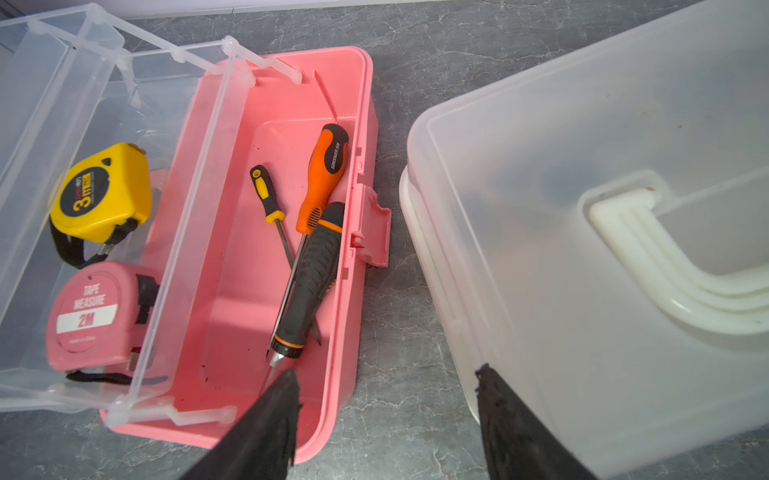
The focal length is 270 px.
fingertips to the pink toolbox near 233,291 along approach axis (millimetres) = 138
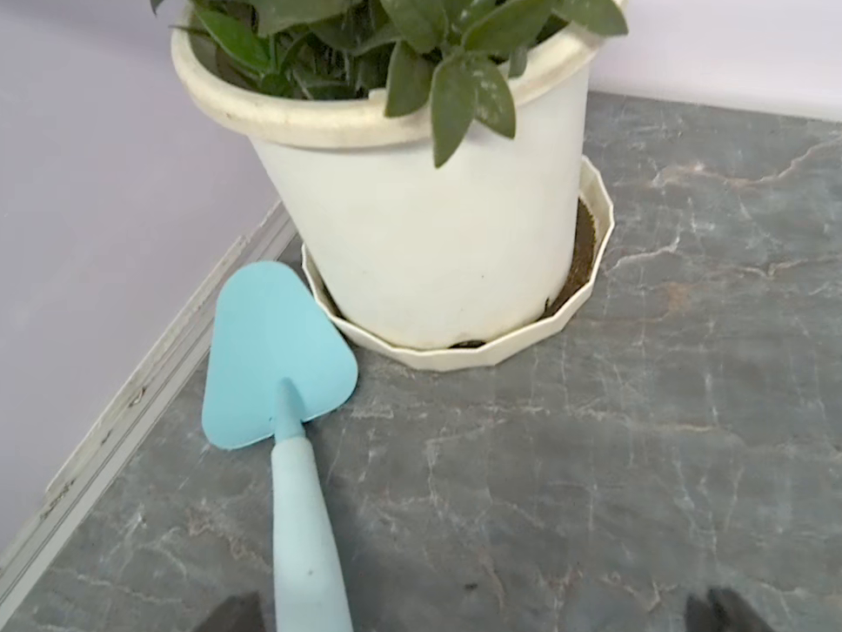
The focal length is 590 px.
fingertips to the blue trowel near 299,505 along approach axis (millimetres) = 109
